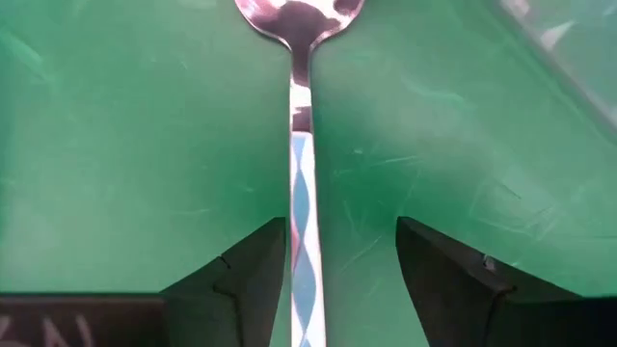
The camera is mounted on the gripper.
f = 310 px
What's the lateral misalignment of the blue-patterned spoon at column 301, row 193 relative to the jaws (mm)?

Left by 13 mm.

